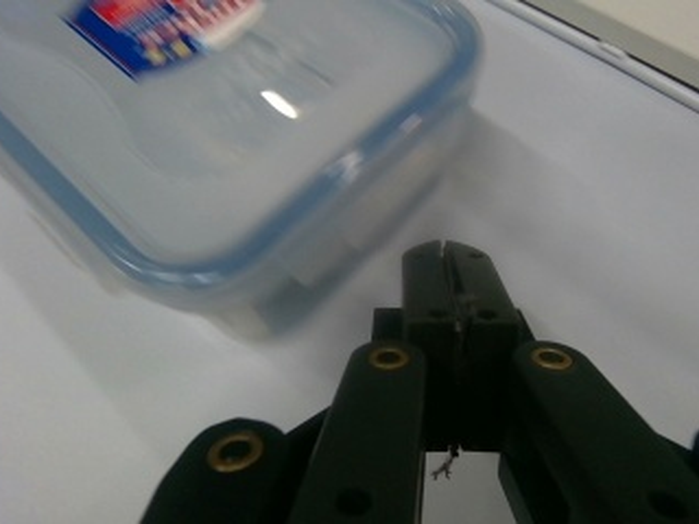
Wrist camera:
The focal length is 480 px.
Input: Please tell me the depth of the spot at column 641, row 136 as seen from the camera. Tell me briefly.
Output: Its depth is about 14.5 centimetres.
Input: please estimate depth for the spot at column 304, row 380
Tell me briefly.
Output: The depth is 12.2 centimetres.
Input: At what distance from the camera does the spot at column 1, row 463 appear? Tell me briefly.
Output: The depth is 12.2 centimetres.
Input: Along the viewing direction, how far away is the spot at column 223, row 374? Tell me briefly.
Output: Depth: 12.5 centimetres.
